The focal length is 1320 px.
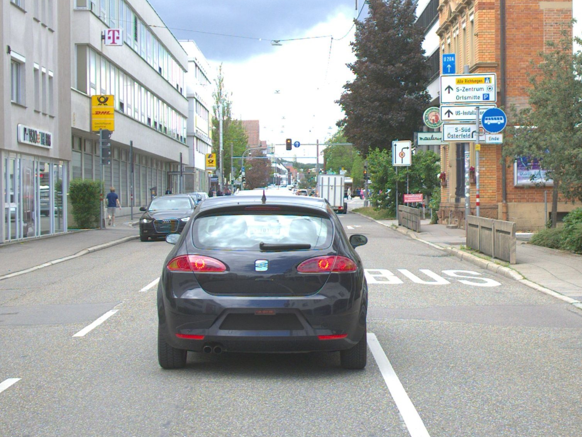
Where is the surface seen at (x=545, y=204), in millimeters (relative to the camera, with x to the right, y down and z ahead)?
(7971, -444, 41320)

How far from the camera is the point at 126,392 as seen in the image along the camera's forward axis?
9827 mm

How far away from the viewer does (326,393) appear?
9.84 meters

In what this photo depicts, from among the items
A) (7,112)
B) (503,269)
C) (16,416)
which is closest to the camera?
(16,416)

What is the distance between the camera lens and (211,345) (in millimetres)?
10076

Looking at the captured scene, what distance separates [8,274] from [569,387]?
16.0 meters

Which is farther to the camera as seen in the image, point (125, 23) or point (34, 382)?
point (125, 23)

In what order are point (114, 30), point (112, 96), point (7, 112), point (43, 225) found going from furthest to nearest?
1. point (114, 30)
2. point (112, 96)
3. point (43, 225)
4. point (7, 112)

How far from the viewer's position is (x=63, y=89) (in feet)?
142

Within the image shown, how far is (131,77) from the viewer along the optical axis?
71.5 m

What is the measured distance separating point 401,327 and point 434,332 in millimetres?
462

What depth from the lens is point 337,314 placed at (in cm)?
1011

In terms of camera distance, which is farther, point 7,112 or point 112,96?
point 112,96

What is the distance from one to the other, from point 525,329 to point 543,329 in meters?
0.26

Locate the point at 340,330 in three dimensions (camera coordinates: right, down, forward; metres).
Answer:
(0.38, 0.84, 10.05)

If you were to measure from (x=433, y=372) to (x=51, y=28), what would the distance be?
104ft

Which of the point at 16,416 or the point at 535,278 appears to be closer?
the point at 16,416

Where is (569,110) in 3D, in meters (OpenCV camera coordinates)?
(5.84, -2.25, 27.67)

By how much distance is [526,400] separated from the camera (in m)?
9.65

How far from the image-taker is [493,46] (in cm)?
4119

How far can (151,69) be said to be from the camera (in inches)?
3109

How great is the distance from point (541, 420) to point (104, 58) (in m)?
55.0

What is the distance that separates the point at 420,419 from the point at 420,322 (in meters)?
6.42
